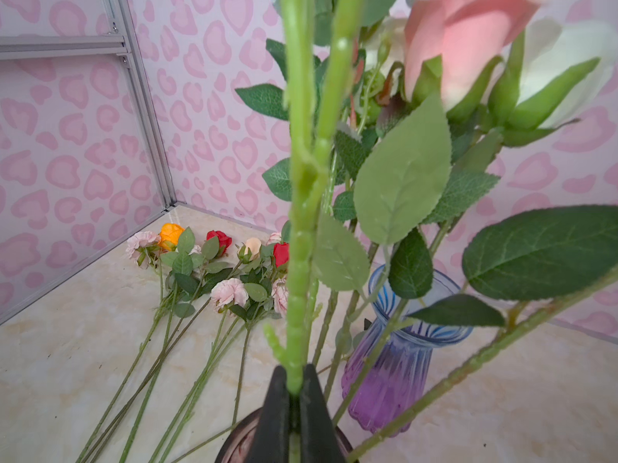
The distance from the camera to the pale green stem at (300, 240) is seven centimetres.
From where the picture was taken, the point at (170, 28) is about fifty-five centimetres away.
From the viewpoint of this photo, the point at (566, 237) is twelve centimetres away.
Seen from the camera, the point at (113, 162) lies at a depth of sixty-four centimetres.
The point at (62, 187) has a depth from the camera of fifty-five centimetres.
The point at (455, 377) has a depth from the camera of fourteen centimetres.
